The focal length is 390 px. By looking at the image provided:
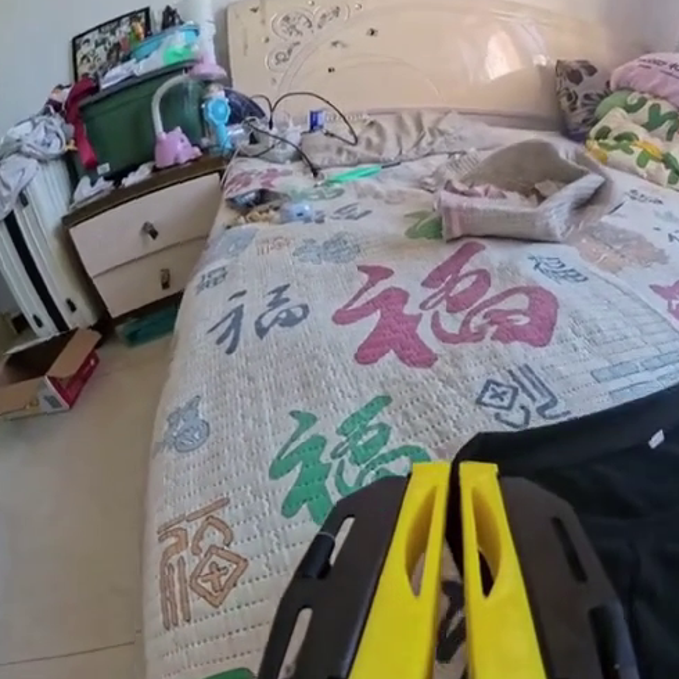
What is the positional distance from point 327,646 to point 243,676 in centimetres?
15.2

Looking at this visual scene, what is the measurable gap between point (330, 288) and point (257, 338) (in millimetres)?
101

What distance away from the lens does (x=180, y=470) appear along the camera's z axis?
0.927 feet

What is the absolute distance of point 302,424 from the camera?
0.931 feet

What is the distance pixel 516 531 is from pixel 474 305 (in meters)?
0.310

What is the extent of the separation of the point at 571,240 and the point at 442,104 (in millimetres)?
1295

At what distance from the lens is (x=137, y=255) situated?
119.7cm

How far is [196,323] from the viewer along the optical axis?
17.82 inches

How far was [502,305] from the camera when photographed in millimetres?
354

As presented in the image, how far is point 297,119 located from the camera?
44.48 inches

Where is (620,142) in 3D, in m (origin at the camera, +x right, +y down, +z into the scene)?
(0.804, -0.702, 0.973)

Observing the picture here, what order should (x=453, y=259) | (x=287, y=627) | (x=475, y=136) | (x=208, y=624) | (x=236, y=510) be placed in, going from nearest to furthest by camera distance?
(x=287, y=627) < (x=208, y=624) < (x=236, y=510) < (x=453, y=259) < (x=475, y=136)

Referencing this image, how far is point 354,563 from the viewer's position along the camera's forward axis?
77mm

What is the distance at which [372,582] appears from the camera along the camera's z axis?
7.1cm

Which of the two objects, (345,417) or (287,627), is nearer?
(287,627)

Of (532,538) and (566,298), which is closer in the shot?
(532,538)

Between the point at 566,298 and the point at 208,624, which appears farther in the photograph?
the point at 566,298

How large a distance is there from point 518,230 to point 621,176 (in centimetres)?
71.0

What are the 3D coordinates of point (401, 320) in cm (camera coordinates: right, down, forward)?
(5.6, -1.8, 36.6)

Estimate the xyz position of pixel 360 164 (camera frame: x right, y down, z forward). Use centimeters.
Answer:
(3.1, -42.4, 92.5)

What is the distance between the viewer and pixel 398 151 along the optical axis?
0.964m

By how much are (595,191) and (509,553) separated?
1.937ft

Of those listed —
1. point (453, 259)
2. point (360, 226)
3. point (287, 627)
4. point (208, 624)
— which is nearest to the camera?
point (287, 627)
